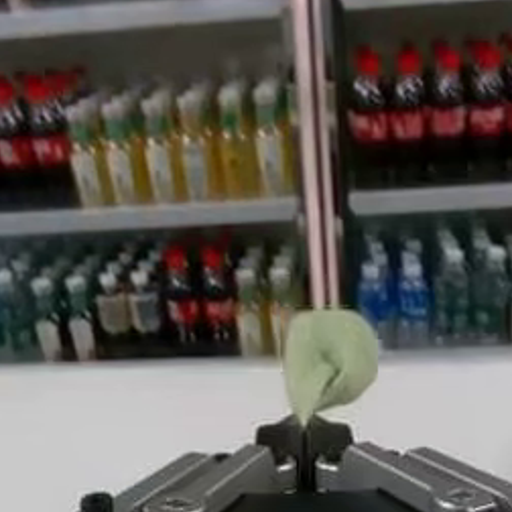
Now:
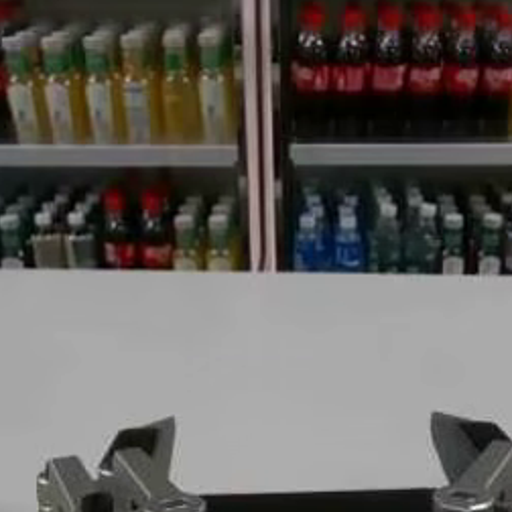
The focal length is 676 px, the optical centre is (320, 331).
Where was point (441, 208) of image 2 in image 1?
[510, 249]
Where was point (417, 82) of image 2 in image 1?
[479, 123]
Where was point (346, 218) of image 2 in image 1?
[410, 265]
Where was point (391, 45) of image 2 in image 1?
[449, 87]
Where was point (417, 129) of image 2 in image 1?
[481, 170]
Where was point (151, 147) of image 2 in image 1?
[211, 204]
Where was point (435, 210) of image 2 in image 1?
[504, 252]
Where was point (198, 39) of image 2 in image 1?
[253, 95]
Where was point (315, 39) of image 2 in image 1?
[371, 87]
